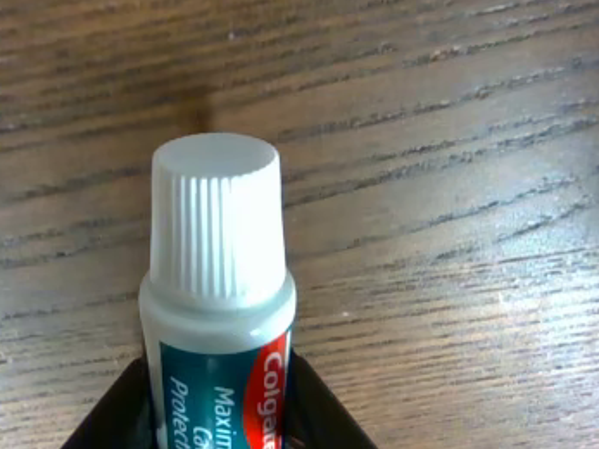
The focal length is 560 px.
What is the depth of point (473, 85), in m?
0.08
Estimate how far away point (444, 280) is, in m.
0.09
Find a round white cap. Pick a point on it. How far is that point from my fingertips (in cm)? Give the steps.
Where the fingertips would meet: at (218, 385), depth ≈ 9.5 cm
Round white cap: at (216, 230), depth ≈ 6.6 cm
Forward = object depth − fingertip depth = 6.6 − 9.5 = -2.9 cm
Right of the fingertips ≈ 0.0 cm
Down from the fingertips ≈ -2.9 cm
Straight-line distance = √(forward² + right² + down²) = √((-2.9)² + 0.0² + (-2.9)²) = 4.1 cm
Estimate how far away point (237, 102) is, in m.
0.08
